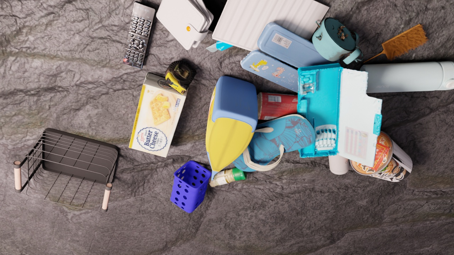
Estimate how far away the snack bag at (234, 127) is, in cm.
78.1
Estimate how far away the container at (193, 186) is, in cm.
94.4
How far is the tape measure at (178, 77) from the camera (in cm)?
74.5
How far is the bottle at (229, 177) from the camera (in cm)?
95.8
